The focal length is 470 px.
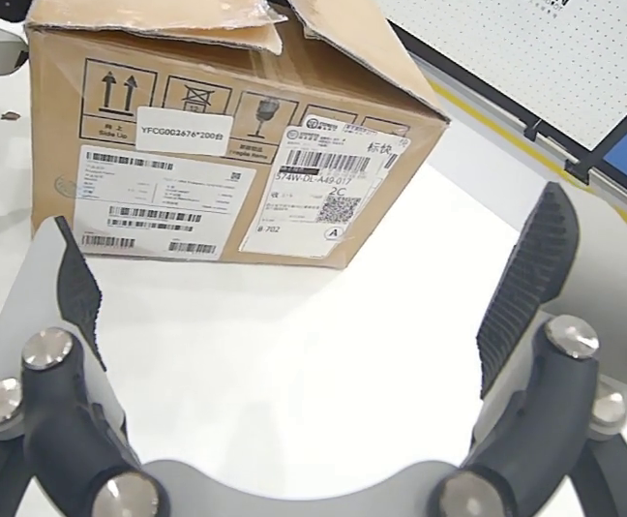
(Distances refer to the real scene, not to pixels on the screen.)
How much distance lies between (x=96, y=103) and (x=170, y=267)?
0.145m

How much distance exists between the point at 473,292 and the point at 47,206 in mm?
361

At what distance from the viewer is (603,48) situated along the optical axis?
1.959 metres

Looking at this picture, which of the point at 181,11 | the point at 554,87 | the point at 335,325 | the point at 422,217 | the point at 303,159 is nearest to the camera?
the point at 181,11

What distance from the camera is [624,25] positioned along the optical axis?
1.861 metres

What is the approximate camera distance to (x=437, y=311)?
1.394 feet

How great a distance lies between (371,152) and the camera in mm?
297

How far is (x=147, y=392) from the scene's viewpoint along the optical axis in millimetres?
297

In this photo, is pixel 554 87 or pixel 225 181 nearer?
pixel 225 181

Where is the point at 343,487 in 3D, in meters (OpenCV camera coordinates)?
(0.016, 0.137, 0.310)

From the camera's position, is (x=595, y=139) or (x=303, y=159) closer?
(x=303, y=159)

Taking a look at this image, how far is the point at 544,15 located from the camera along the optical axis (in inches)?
78.41

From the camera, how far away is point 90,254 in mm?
330

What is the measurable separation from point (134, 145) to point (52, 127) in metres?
0.042

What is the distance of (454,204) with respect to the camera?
53.2 cm

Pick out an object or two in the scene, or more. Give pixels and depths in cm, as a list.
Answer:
- box (221, 85): 23.7 cm

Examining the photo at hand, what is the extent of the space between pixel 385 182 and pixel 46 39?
21.8 centimetres

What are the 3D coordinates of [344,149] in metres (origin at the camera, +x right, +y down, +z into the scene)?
(0.017, -0.064, 0.291)
